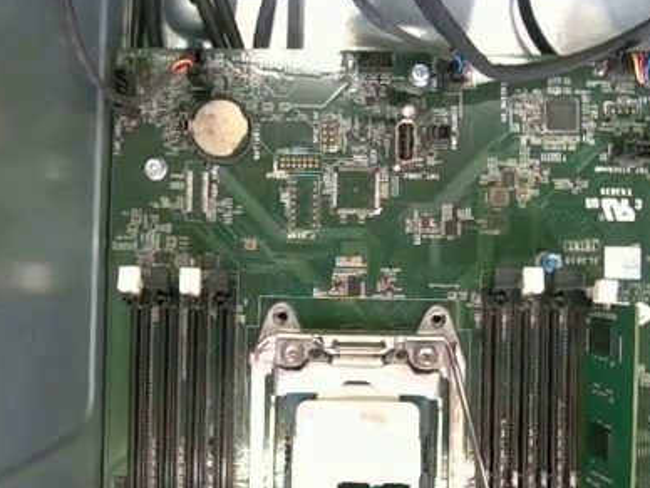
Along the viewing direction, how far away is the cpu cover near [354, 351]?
It's 0.230 m away.
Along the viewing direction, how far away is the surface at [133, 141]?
It's 0.241 m away.
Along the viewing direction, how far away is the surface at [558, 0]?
It's 0.254 m away.
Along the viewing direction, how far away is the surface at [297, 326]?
It's 0.235 m away.
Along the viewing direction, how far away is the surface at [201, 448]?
It's 0.233 m away.
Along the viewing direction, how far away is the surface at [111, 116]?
It's 0.243 m away.
